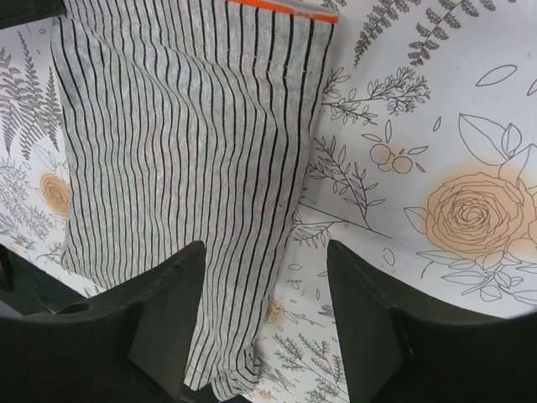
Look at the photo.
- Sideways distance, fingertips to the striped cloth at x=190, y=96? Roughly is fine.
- left by 4 centimetres
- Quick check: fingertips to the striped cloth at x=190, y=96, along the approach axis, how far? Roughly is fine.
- 7 centimetres
